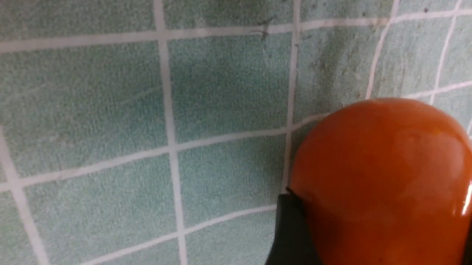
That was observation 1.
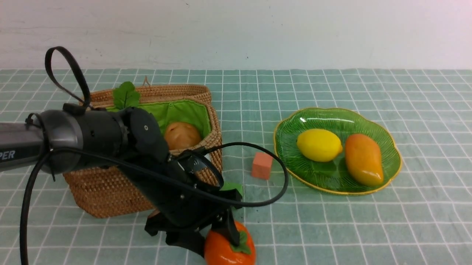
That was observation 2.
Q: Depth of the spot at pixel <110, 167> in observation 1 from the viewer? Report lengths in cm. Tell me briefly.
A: About 10.8 cm from the camera.
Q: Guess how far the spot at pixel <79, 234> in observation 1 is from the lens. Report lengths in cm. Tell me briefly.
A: Around 11.1 cm.
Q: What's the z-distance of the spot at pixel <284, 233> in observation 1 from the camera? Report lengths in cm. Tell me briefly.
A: 8.8 cm, roughly.
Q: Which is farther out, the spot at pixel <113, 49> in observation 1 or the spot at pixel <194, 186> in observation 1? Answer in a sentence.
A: The more distant is the spot at pixel <194, 186> in observation 1.
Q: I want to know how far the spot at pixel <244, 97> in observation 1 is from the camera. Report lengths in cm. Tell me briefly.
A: Maybe 12.3 cm.
